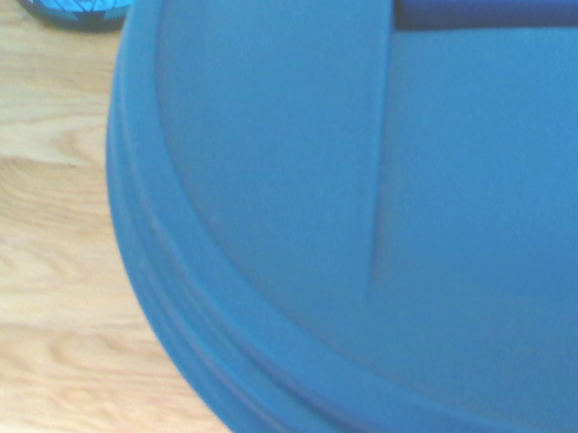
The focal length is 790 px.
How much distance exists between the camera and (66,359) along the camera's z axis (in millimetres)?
404

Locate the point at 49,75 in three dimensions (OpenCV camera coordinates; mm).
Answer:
(-149, -88, 502)

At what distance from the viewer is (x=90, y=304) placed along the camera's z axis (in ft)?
1.374

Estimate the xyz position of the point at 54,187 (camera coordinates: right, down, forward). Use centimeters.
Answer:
(-13.4, -1.6, 45.8)

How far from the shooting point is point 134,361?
40.1 centimetres

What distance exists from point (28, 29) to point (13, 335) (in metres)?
0.215

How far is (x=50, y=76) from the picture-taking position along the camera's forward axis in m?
0.501

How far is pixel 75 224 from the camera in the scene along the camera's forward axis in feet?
1.459

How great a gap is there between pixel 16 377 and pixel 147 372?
64 mm

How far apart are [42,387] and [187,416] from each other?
0.243 feet

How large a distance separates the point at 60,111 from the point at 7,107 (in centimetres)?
3.3

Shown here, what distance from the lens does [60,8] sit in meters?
0.504

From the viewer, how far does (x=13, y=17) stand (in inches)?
20.79

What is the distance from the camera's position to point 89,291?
0.423m

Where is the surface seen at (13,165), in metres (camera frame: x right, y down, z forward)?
(-0.160, -0.030, 0.467)

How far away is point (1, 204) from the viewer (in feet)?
1.487
